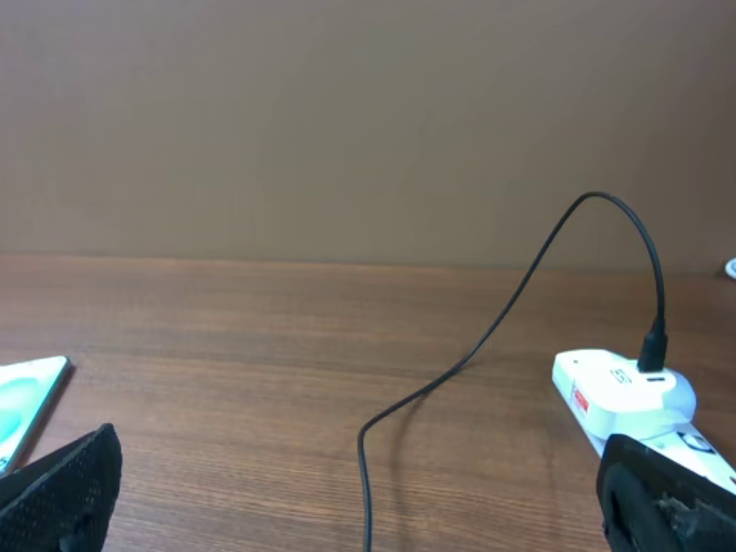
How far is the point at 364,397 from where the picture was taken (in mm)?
397

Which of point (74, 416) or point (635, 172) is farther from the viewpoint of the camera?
point (635, 172)

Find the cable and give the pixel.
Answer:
(483, 341)

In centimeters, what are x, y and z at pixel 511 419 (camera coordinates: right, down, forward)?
(10.6, 10.6, 36.9)

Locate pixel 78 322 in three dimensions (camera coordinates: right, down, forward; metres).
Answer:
(-0.311, 0.050, 0.528)

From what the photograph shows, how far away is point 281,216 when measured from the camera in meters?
0.638

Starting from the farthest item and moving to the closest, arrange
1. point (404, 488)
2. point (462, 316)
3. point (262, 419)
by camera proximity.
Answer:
1. point (462, 316)
2. point (262, 419)
3. point (404, 488)

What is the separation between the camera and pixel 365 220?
2.039 feet

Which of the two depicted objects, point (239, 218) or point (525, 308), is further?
point (239, 218)

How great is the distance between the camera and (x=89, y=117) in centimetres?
62.2

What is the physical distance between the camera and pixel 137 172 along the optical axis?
64.4 cm

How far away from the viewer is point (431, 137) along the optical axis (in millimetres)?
564

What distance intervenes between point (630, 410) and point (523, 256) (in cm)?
32.5

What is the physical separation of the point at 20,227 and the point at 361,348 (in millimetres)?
579

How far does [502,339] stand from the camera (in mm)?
467

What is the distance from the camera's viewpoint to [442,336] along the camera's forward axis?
1.554 ft

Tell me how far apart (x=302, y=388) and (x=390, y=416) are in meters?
0.079

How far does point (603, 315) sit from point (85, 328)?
53.1 cm
